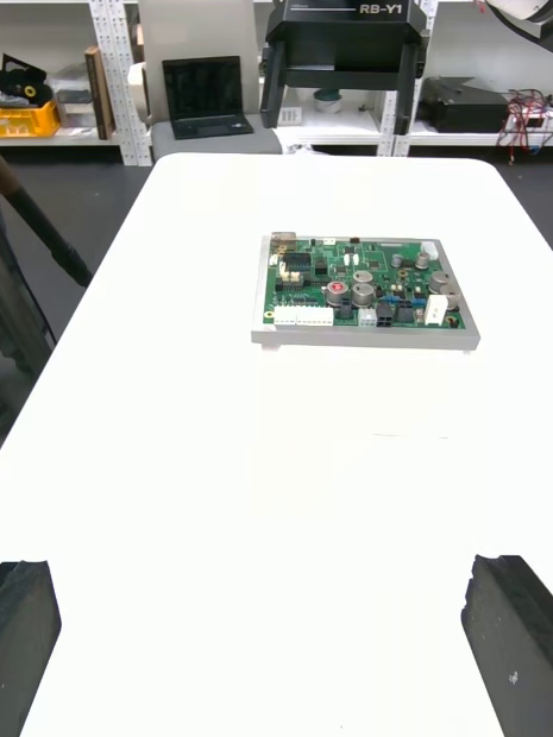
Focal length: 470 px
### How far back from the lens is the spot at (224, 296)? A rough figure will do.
0.68 m

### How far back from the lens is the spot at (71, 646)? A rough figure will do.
0.37 m

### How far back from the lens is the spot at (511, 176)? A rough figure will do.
2.48 m

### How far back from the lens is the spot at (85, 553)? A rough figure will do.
0.42 m

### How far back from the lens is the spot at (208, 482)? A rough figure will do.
0.47 m

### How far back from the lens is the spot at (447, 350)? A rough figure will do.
0.41 m

